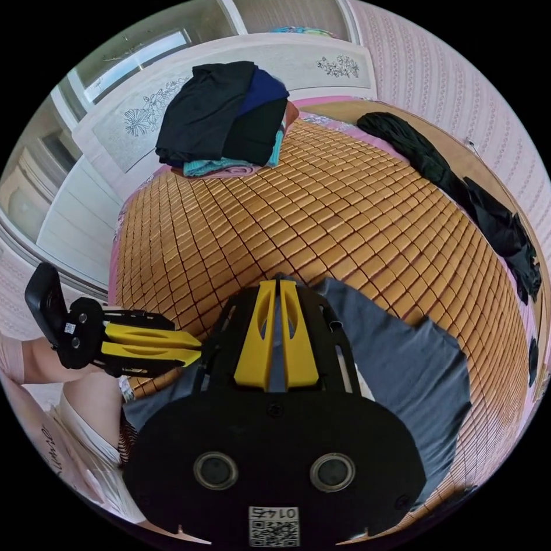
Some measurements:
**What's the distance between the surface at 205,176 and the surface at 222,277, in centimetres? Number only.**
30.2

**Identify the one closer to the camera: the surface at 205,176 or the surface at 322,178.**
surface at 322,178

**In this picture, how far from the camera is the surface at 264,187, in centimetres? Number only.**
30.1

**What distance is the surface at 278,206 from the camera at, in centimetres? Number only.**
27.0

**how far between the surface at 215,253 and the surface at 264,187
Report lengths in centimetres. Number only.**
16.5

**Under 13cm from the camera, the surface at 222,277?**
No.

